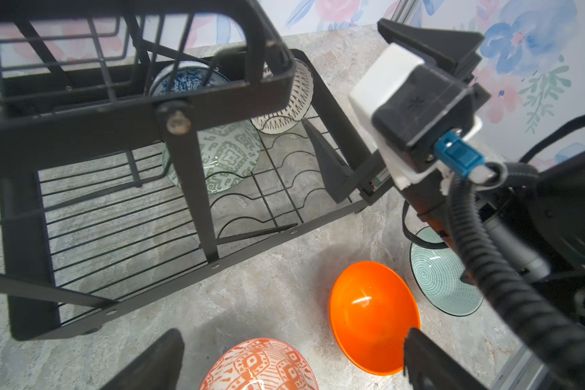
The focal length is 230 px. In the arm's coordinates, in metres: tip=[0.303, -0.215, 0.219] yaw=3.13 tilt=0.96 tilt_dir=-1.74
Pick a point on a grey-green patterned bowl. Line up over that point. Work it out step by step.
Grey-green patterned bowl: at (229, 143)
Going straight down, the gripper lands at: (259, 338)
Error right in the image ≈ -0.055 m
Error up in the image ≈ 0.227 m
Image right, in the arm's axes = (cos(yaw), sin(yaw)) = (cos(3.13), sin(3.13)) = (-1.000, 0.012)
Image up, in the arm's axes = (-sin(yaw), cos(yaw)) = (-0.012, -1.000)
Move = error right × image right + error up × image up = -0.055 × (-1.000, 0.012) + 0.227 × (-0.012, -1.000) = (0.052, -0.228) m
New position = tip + move = (0.303, -0.215) + (0.052, -0.228) = (0.355, -0.443) m
Length of the move = √(0.052² + (-0.228)²) = 0.234 m
Lined up to begin with (within 0.02 m)? 0.234 ≥ 0.02, so no
